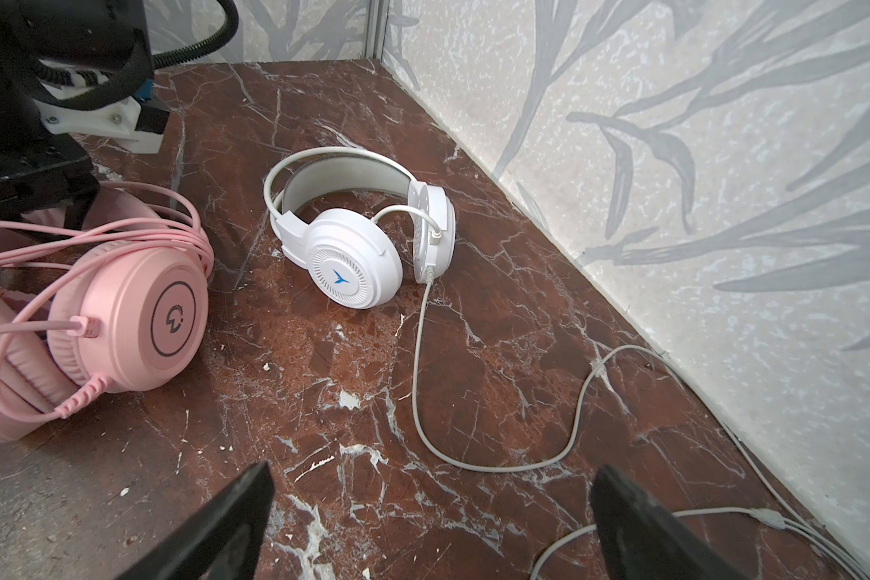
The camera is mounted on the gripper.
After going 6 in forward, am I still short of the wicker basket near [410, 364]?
No wicker basket in view, so I can't say.
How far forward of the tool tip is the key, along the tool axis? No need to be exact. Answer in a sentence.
I can't see the key here.
